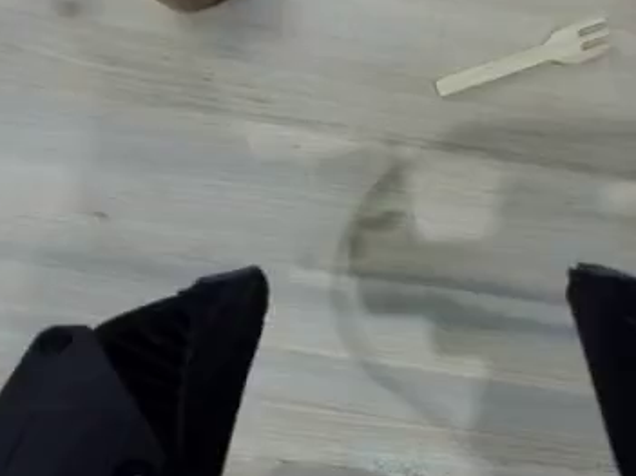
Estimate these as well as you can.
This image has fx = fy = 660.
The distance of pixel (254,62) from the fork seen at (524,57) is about 0.170 metres.
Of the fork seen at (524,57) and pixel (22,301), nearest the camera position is the fork seen at (524,57).
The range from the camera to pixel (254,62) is 0.430 metres.
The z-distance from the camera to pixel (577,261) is 0.411 metres.
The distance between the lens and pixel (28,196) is 0.461 metres.
